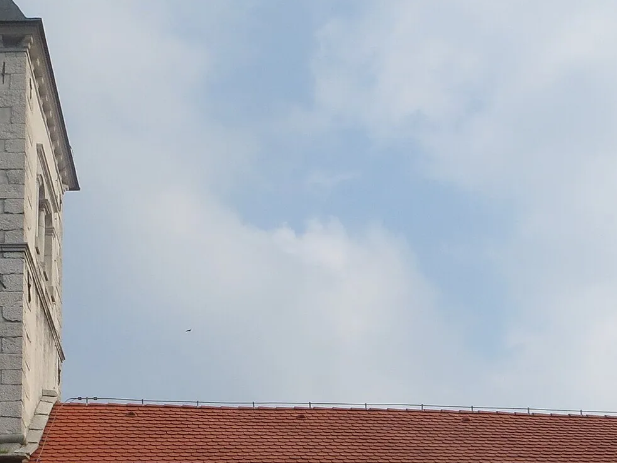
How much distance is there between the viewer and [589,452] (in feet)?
79.2

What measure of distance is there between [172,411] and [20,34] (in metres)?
6.92

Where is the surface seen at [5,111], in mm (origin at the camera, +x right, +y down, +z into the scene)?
(-5119, -2022, 24320)

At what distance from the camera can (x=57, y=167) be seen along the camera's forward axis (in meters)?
29.2

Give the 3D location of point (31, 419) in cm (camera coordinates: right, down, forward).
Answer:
(-451, 306, 2339)

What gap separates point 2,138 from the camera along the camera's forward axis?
24203mm

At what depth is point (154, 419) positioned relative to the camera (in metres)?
24.0

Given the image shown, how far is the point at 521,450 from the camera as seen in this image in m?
23.9

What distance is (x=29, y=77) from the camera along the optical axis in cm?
2502

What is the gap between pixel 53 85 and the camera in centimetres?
2656

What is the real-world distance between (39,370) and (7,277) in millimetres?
2448

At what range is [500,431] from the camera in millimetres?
24776

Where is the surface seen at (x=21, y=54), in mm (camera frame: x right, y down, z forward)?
(-4905, -3027, 24647)

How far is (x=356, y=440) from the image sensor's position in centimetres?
2375
